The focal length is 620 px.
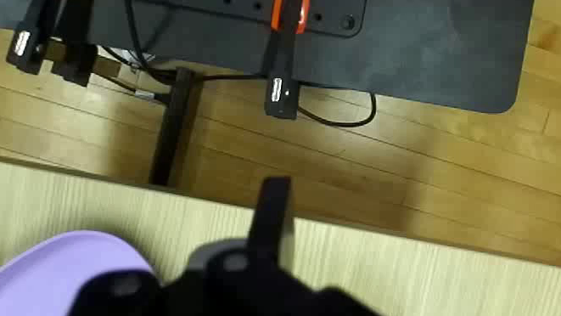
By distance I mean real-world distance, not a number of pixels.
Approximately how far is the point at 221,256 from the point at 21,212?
509 mm

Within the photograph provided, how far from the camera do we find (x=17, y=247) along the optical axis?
58.3cm

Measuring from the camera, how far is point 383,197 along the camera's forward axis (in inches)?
52.05

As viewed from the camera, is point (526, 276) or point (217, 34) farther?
point (526, 276)

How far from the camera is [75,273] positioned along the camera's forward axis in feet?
1.915

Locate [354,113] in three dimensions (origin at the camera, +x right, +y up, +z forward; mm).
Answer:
(157, 95, 1305)

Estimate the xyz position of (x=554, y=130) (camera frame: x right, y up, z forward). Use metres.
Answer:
(0.598, 0.060, 1.305)

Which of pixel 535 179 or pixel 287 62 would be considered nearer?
pixel 287 62

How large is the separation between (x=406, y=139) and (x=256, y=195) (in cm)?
34.0

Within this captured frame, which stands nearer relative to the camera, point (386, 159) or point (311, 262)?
point (311, 262)

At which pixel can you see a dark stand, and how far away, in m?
[457,8], 0.518 m

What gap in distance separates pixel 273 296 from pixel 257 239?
2.5cm

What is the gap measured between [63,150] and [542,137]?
3.313ft

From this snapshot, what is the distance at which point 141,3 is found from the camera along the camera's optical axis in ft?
1.718

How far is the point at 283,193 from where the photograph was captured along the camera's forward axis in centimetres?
14.7

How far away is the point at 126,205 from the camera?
22.81 inches

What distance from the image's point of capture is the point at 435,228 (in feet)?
4.357

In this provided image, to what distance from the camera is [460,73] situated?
523 millimetres
